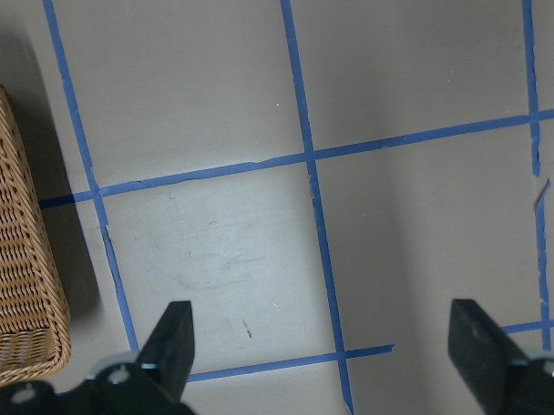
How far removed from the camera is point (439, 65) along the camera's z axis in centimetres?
43.0

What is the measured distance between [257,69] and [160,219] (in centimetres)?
19.2

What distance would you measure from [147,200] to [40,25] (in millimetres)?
205

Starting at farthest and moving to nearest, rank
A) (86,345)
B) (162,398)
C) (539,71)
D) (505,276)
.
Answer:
1. (86,345)
2. (505,276)
3. (539,71)
4. (162,398)

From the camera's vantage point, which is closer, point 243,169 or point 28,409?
point 28,409

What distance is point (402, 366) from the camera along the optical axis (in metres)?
0.495

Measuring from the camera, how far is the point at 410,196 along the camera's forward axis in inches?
17.99

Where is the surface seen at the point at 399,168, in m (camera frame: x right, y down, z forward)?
(0.131, -0.041, 0.452)

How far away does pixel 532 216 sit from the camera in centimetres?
45.6

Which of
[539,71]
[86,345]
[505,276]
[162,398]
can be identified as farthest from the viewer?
[86,345]

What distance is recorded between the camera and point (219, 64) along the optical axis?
439 mm

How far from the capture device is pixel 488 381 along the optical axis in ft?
0.373

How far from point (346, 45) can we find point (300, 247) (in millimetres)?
218

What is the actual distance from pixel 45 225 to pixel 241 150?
0.766ft

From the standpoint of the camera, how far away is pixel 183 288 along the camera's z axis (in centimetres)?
48.6

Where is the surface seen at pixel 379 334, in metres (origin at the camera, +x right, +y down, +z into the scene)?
(0.118, 0.147, 0.488)

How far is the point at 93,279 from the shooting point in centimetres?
48.8

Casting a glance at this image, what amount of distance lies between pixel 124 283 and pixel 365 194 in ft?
0.944

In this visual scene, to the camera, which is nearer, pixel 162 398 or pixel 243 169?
pixel 162 398

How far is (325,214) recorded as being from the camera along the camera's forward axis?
0.464 metres

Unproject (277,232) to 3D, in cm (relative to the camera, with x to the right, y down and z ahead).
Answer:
(0.1, 2.8, 47.0)

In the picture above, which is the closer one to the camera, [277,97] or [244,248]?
[277,97]

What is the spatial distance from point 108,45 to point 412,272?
40.3cm
